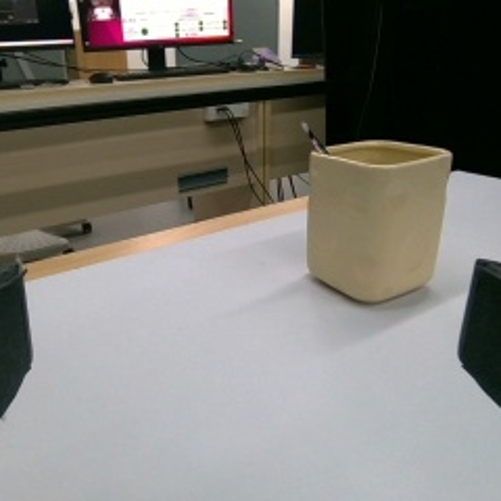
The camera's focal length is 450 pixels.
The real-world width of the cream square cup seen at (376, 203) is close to 0.10 metres.
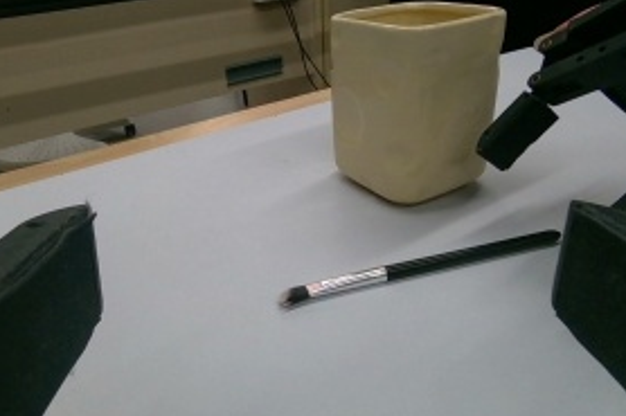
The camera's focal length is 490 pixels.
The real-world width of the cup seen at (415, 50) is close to 0.10 metres.
